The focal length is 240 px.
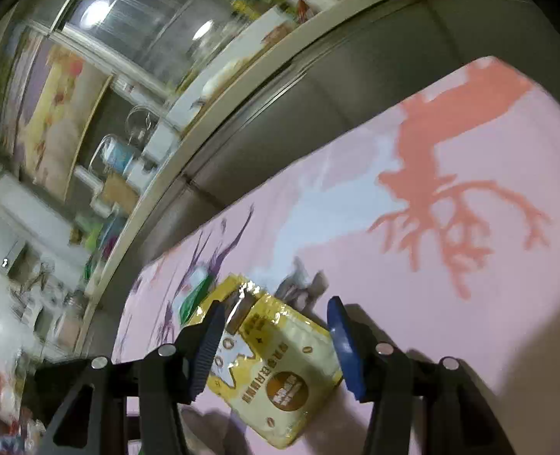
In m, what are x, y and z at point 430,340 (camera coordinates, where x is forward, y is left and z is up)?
(0.083, -0.070, -0.050)

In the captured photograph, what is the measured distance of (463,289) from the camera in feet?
0.274

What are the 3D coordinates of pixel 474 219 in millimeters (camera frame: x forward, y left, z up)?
(94, -102, 7)

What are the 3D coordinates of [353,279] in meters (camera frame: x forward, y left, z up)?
(0.136, -0.045, -0.031)

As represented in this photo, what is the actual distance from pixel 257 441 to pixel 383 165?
0.221 meters

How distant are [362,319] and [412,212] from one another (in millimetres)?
70

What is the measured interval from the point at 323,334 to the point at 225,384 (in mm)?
68

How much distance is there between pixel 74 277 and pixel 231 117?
5.888ft

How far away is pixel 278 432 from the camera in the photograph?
0.293 ft

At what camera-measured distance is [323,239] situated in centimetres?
17.5

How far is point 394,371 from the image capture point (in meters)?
0.060

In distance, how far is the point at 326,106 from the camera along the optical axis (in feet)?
1.544

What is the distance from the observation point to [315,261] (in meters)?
0.169

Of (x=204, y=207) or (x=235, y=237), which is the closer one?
(x=235, y=237)

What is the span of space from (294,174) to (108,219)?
132.6cm

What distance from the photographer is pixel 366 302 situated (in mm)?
121

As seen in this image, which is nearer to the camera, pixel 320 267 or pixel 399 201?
pixel 399 201

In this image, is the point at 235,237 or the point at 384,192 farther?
the point at 235,237

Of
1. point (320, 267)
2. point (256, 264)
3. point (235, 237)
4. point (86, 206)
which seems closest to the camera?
point (320, 267)

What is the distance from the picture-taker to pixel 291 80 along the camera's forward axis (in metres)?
0.432

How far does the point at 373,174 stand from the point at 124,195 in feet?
4.517

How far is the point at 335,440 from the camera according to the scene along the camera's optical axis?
0.266 feet

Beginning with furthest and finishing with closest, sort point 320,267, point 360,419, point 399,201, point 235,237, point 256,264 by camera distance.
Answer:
1. point 235,237
2. point 256,264
3. point 320,267
4. point 399,201
5. point 360,419
